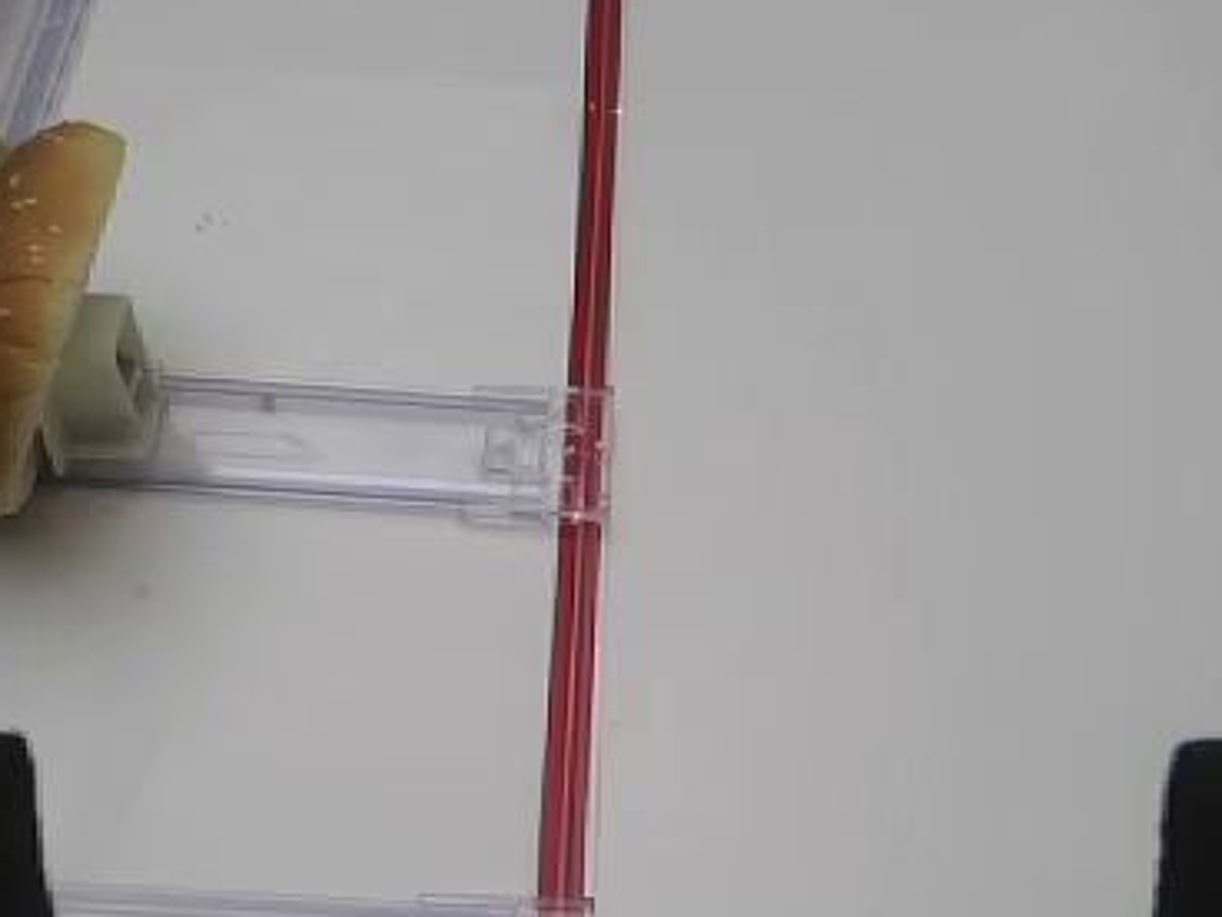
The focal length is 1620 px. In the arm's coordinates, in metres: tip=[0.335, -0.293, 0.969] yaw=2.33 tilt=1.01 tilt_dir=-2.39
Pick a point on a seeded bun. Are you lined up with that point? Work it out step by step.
Seeded bun: at (14, 267)
Where the gripper would land, going straight down: below the image
Gap right in the image ~ -0.116 m
Gap up in the image ~ 0.175 m
Image right, in the arm's axes = (cos(yaw), sin(yaw)) = (cos(2.33), sin(2.33)) = (-0.688, 0.725)
Image up, in the arm's axes = (-sin(yaw), cos(yaw)) = (-0.725, -0.688)
Move = gap right * image right + gap up * image up = -0.116 * (-0.688, 0.725) + 0.175 * (-0.725, -0.688) = (-0.047, -0.204) m
Goal = tip + move = (0.335, -0.293) + (-0.047, -0.204) = (0.288, -0.497) m
Distance to move = sqrt((-0.047)**2 + (-0.204)**2) = 0.209 m
Lined up (within 0.02 m)? 0.209 >= 0.02, so no
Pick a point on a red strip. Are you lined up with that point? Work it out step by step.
Red strip: at (569, 755)
Where the gripper would land, going straight down: below the image
Gap right in the image ~ -0.001 m
Gap up in the image ~ 0.109 m
Image right, in the arm's axes = (cos(yaw), sin(yaw)) = (cos(2.33), sin(2.33)) = (-0.688, 0.725)
Image up, in the arm's axes = (-sin(yaw), cos(yaw)) = (-0.725, -0.688)
Move = gap right * image right + gap up * image up = -0.001 * (-0.688, 0.725) + 0.109 * (-0.725, -0.688) = (-0.078, -0.076) m
Goal = tip + move = (0.335, -0.293) + (-0.078, -0.076) = (0.257, -0.369) m
Distance to move = sqrt((-0.078)**2 + (-0.076)**2) = 0.109 m
Lined up (within 0.02 m)? 0.109 >= 0.02, so no
